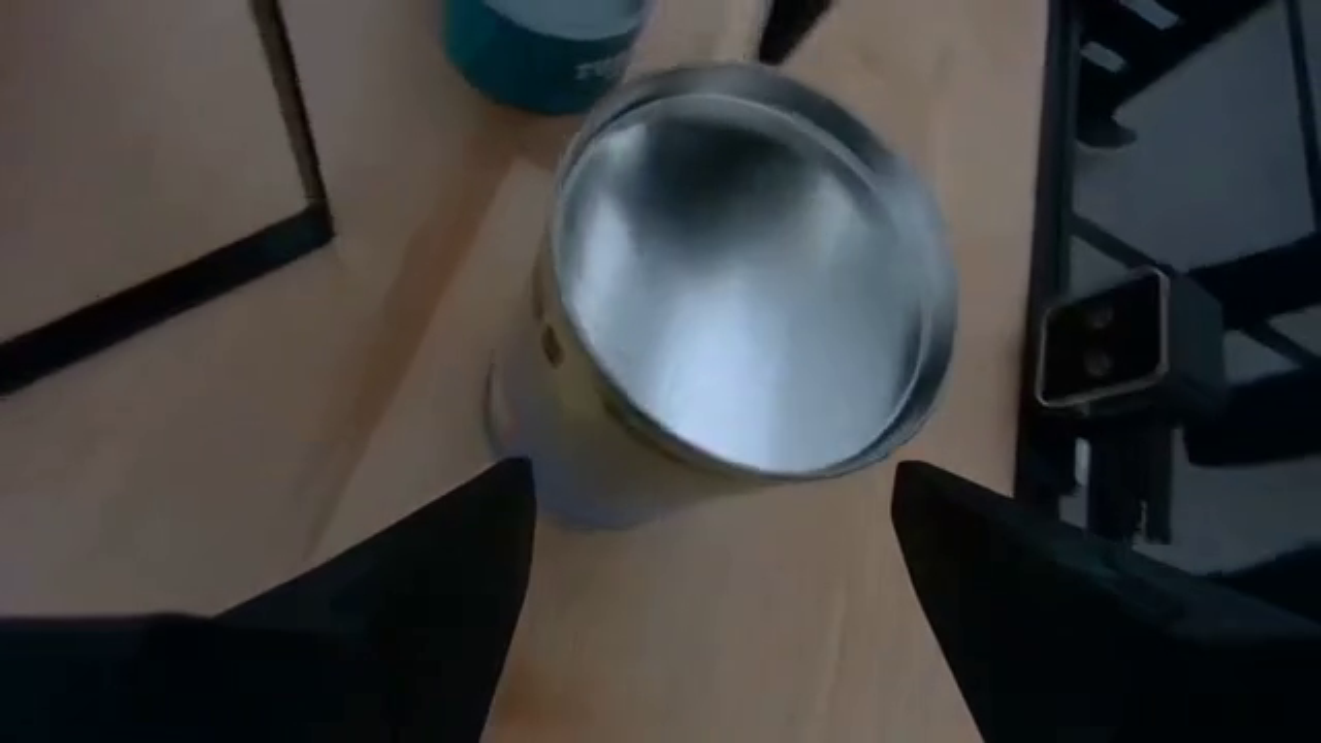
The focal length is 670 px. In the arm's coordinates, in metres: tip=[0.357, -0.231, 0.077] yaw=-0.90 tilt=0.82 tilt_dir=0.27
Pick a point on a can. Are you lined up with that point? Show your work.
Can: at (721, 289)
Spot straight below the gripper: (727, 494)
Gap right in the picture ≈ -0.007 m
Gap up in the picture ≈ 0.030 m
Picture right, in the arm's axes = (cos(yaw), sin(yaw)) = (cos(-0.90), sin(-0.90)) = (0.622, -0.783)
Picture up, in the arm's axes = (-sin(yaw), cos(yaw)) = (0.783, 0.622)
Move = gap right · picture right + gap up · picture up = -0.007 · (0.622, -0.783) + 0.030 · (0.783, 0.622) = (0.019, 0.024) m
New position = tip + move = (0.357, -0.231) + (0.019, 0.024) = (0.376, -0.207) m
Distance to move = √(0.019² + 0.024²) = 0.031 m
Lined up (within 0.02 m)? 0.031 ≥ 0.02, so no
